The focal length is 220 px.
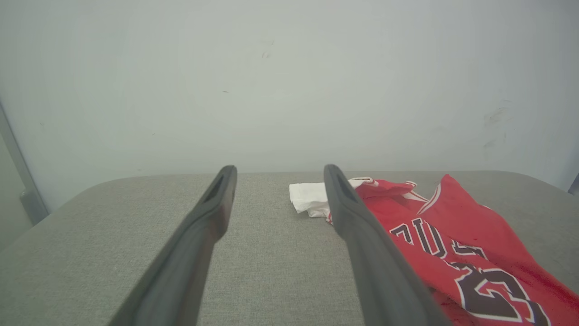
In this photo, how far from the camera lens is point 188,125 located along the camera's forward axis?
0.599 m

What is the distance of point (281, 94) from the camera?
1.938 feet

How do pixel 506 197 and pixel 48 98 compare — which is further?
pixel 48 98

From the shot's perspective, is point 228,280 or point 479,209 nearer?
point 228,280

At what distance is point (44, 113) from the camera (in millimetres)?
550

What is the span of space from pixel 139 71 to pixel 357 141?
0.614 meters

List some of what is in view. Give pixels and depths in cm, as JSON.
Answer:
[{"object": "garment", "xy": [452, 236], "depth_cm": 28.4}]

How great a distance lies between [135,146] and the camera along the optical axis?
0.607 m

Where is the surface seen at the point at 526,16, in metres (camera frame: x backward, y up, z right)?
(-0.576, 0.401, 0.683)

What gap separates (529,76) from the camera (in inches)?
25.36

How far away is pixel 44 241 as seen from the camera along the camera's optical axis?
0.290 m

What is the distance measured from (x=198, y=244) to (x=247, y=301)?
0.642 feet

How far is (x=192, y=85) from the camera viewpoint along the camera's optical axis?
56.2 centimetres

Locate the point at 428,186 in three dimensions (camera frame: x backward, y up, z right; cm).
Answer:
(-44.3, -6.1, 28.4)

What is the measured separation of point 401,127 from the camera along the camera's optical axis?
2.176 ft

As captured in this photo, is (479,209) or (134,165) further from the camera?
(134,165)

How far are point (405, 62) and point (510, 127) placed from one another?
0.471 meters

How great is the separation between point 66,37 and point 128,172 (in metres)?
0.366
